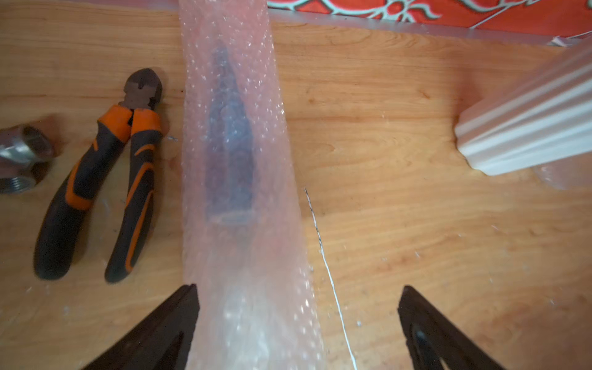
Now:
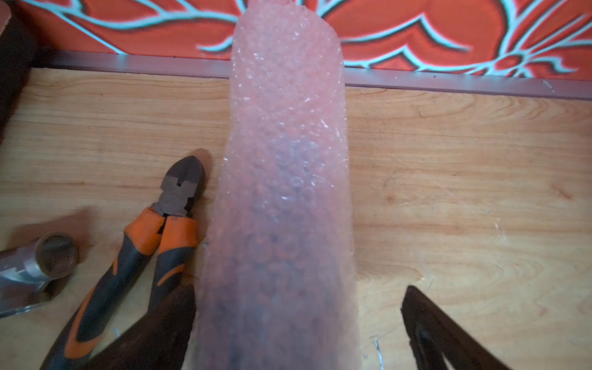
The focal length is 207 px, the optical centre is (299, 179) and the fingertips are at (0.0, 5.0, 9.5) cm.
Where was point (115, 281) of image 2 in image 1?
[98, 155]
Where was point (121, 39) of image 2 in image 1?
out of view
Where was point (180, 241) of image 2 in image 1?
[149, 125]
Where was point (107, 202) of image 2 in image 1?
[72, 109]
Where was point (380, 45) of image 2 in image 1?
out of view
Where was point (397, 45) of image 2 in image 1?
out of view
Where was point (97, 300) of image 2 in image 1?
[86, 167]
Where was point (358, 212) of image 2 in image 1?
[288, 110]
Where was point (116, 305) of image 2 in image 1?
[102, 177]
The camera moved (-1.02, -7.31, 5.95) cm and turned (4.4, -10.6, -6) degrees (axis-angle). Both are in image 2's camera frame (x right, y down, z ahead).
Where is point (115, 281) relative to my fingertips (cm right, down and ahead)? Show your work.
Match in image 1: (98, 155)
Lens distortion: small
Corrected for the turn = (98, 155) rotated by (-4.4, 10.6, 6) degrees = (165, 157)
Disparity in y = 157 - 281 = -124 px
Pixels from centre = 157 - 179 = -22 px
Depth = (focal length · move down - pixels from centre · move ahead) / disparity = (207 · (-7.31) - (-22) · 5.95) / (-124) = (-1513.17 - (-130.9)) / (-124) = -1382.27 / (-124) = 11.1 cm
Right of the camera ≈ -9.9 cm
Down from the camera ≈ 5.2 cm
Offset = (right, down, depth) - fingertips = (-9.9, 5.2, 11.1) - (0.0, 5.0, 9.5) = (-9.9, 0.2, 1.6) cm
Between the fingers? no
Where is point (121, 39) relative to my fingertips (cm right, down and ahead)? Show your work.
Match in image 1: out of view, so can't triangulate
Depth by eye ≈ 18.6 cm
Right of the camera ≈ -16.1 cm
Down from the camera ≈ -11.7 cm
Offset = (right, down, depth) - fingertips = (-16.1, -11.7, 18.6) - (0.0, 5.0, 9.5) = (-16.1, -16.7, 9.1) cm
Between the fingers? no
